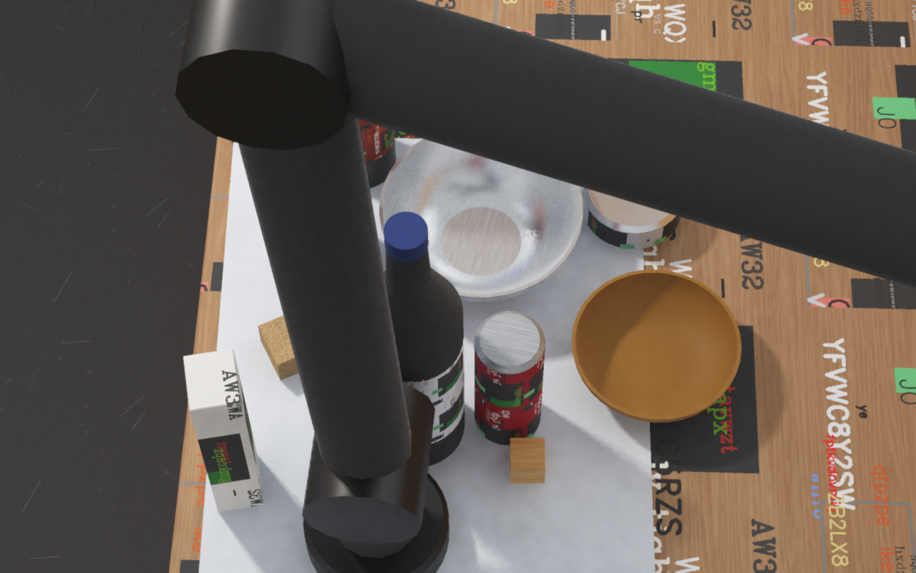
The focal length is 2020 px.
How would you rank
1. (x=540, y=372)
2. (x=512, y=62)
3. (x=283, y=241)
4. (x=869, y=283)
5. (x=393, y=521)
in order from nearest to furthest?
(x=512, y=62) → (x=283, y=241) → (x=393, y=521) → (x=540, y=372) → (x=869, y=283)

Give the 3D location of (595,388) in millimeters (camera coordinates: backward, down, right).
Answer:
(-1613, 81, 110)

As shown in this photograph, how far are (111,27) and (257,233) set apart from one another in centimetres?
110.2

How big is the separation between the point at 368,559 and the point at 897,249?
649 mm

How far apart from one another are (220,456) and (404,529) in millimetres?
159

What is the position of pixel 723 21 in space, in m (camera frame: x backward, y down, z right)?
(-1.817, -0.238, 0.239)

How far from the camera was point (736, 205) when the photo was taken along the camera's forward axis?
0.988 m

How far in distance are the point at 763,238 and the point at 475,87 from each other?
0.164 m

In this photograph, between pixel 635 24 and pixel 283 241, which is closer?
pixel 283 241

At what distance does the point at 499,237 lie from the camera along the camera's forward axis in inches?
66.98

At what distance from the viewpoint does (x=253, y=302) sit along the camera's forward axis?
5.502ft

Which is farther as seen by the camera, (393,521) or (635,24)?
(635,24)

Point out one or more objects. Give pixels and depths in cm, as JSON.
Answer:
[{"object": "bowl", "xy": [656, 345], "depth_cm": 165.0}, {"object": "cube", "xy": [527, 460], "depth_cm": 157.5}]

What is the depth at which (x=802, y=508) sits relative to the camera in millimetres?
1585

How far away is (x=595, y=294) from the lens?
1.635 m

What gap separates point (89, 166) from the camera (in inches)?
103.06

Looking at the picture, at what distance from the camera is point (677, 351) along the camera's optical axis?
1.647 meters

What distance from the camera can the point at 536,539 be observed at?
1.571 metres
